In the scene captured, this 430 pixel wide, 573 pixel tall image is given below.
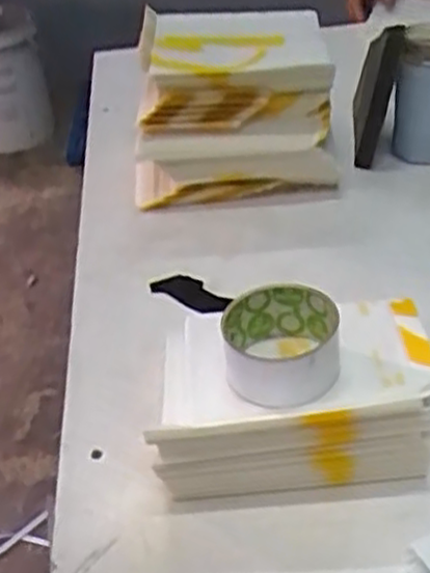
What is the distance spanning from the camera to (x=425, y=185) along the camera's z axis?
0.88 m

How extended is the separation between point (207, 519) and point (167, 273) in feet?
1.07

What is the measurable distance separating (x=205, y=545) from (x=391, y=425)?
0.14m

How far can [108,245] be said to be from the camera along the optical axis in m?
0.85

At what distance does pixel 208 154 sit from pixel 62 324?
149.9 cm

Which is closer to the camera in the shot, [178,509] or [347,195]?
[178,509]

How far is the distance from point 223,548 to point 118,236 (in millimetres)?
452

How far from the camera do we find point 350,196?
876 millimetres

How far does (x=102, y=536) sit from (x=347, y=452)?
0.17 meters

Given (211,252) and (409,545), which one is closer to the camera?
(409,545)

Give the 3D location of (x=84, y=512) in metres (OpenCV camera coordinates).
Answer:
(-0.090, 0.155, 0.529)

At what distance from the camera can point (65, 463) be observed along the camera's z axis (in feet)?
1.89

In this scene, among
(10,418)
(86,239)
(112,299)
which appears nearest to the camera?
(112,299)

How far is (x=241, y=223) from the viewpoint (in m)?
0.85

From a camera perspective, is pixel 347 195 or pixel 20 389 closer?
pixel 347 195

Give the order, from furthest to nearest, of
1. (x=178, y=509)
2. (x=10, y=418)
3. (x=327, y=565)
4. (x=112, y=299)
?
(x=10, y=418)
(x=112, y=299)
(x=178, y=509)
(x=327, y=565)

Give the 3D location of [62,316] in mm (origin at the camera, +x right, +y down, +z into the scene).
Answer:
(-450, 90, 2353)

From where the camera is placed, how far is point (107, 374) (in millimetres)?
654

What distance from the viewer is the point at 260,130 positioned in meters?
0.89

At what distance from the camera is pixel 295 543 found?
0.48m

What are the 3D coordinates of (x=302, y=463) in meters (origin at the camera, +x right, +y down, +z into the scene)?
(0.057, 0.116, 0.502)

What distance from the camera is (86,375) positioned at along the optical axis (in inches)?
25.90

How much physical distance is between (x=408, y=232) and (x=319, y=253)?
9.0cm
